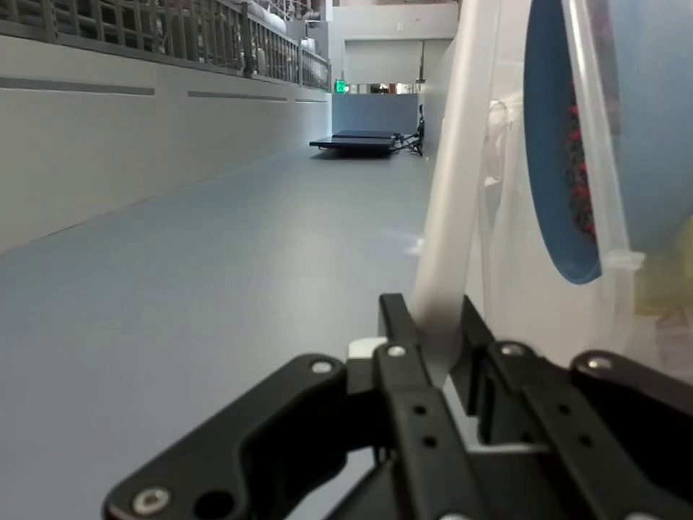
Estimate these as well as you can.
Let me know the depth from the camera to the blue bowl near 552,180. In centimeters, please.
It's about 36.7 centimeters away.
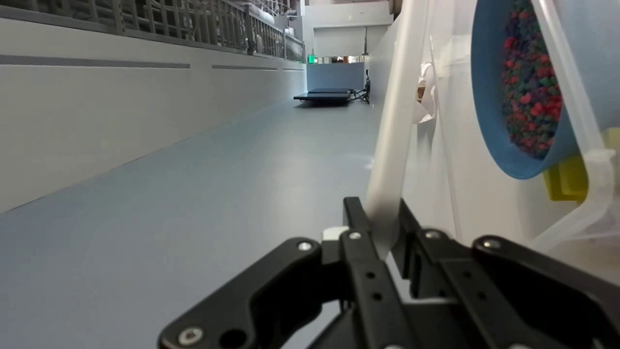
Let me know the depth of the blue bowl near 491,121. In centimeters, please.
It's about 36.1 centimeters away.
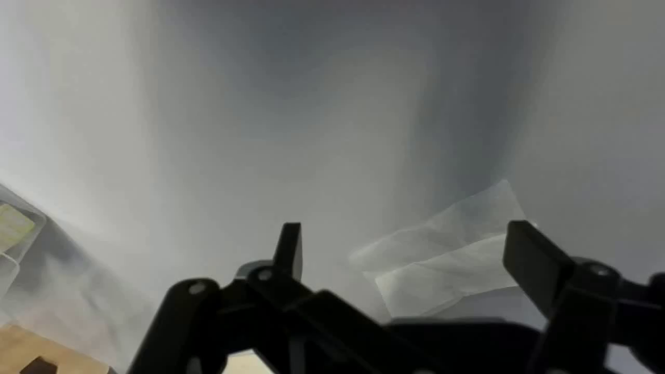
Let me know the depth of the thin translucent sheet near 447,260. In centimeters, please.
It's about 39.9 centimeters away.
